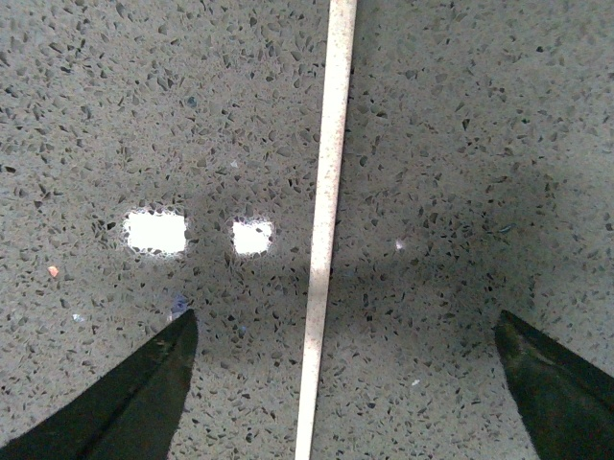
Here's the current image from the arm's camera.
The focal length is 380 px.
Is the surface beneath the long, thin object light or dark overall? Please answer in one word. Dark
Let me know how far beyond the point at (162, 364) the point at (382, 126) sits along the viewing direction. 4.0 cm.
What's the camera depth reading for the point at (253, 286)? 12.8 cm.
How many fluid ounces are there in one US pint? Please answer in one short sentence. There are 16 US fluid ounces in one US pint.
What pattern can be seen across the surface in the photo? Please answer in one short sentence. The surface has a speckled pattern of small, irregular flecks.
What distance is the point at (470, 135) from the camera at? 11.8 cm.
Estimate the depth separation of the chopstick near (326, 193) relative to the point at (514, 383). 2.8 cm.
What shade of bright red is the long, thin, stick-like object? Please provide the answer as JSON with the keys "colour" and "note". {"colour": "off-white", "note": "The long, thin object is not bright red; it is off-white."}
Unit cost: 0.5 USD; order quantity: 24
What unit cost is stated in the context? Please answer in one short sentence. The stated unit cost is 0.5 USD.
